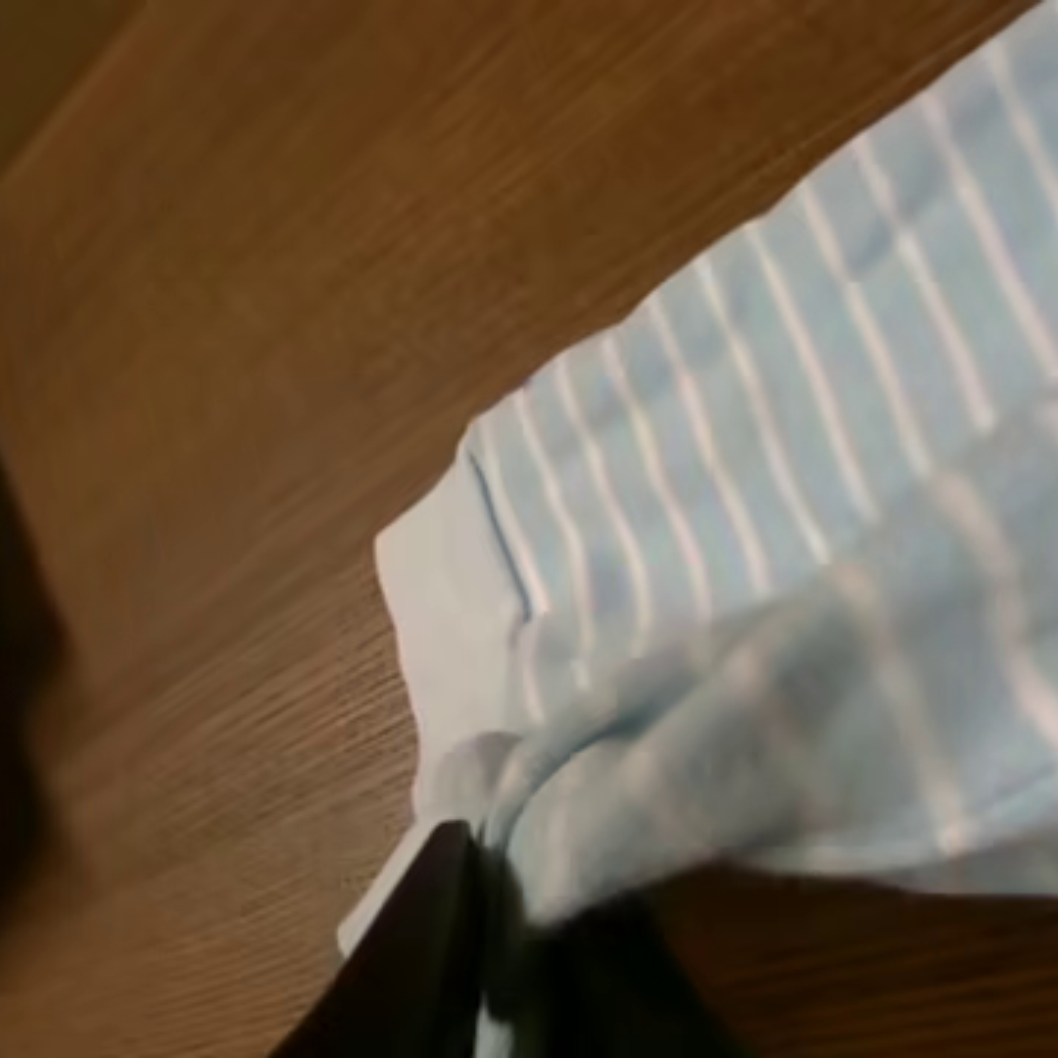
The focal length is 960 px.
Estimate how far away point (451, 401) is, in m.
0.197
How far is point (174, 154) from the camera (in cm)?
28.9
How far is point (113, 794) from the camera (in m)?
0.246
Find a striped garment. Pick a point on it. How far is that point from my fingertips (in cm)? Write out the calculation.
Where the fingertips would meet: pixel (515, 869), depth ≈ 9.5 cm
Striped garment: pixel (924, 577), depth ≈ 12.0 cm
Ahead = object depth - fingertip depth = 12.0 - 9.5 = 2.5 cm
Right of the fingertips ≈ 5.1 cm
Down from the fingertips ≈ -2.8 cm
Distance = √(ahead² + right² + down²) = √(2.5² + 5.1² + (-2.8)²) = 6.3 cm
